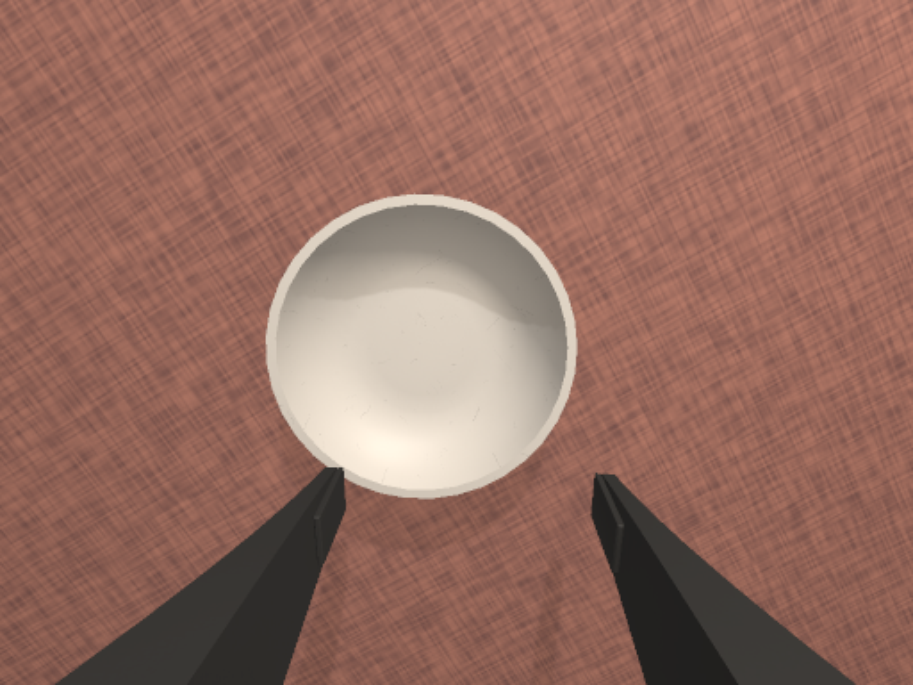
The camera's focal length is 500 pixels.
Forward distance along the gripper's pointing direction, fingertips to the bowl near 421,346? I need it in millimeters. 30mm
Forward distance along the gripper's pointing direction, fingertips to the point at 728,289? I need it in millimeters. 43mm
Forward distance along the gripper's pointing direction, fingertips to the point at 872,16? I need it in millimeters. 54mm
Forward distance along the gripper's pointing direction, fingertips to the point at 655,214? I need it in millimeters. 44mm
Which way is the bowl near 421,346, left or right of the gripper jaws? Left
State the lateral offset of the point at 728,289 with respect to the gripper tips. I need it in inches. Right by 3.6in
